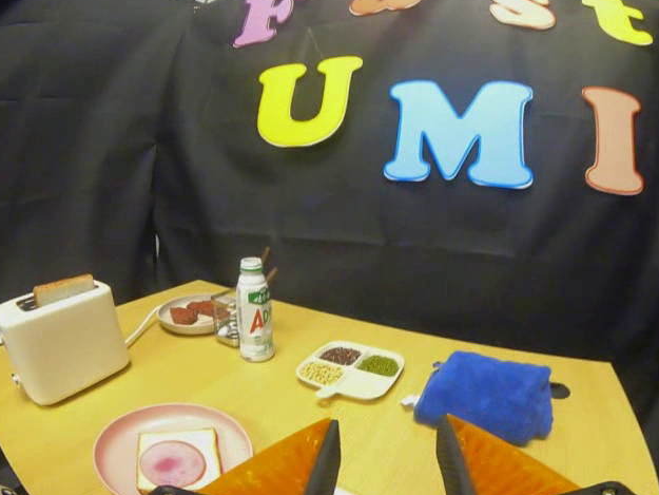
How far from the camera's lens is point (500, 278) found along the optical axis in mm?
716

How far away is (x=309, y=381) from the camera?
50.1 cm

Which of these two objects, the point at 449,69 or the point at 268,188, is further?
the point at 268,188

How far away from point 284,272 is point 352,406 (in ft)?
1.82

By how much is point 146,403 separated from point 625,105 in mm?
1190

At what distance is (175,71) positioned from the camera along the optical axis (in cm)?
109.1

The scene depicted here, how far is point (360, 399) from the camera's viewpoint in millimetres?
475

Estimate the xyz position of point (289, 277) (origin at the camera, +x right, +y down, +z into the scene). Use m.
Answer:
(-0.112, 0.091, 0.951)

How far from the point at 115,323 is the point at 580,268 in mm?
945

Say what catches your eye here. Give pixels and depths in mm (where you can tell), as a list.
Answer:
- white bottle [254, 310]: 572 mm
- white divided dish [350, 369]: 535 mm
- white toaster [63, 343]
- wooden table [295, 387]: 511 mm
- crumpled blue cloth [487, 396]: 381 mm
- pink plate [121, 440]: 321 mm

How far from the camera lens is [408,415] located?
16.89 inches

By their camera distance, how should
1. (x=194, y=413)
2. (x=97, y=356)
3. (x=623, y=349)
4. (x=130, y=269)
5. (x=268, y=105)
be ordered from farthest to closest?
(x=130, y=269) → (x=268, y=105) → (x=623, y=349) → (x=97, y=356) → (x=194, y=413)

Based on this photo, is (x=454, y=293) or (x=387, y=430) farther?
(x=454, y=293)

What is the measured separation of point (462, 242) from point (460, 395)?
44.9cm

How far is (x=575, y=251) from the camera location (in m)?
0.63

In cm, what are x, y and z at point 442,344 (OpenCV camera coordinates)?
(22.6, 22.5, 64.9)

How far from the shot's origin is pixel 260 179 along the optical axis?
0.96 meters

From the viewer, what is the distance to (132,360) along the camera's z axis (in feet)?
1.83
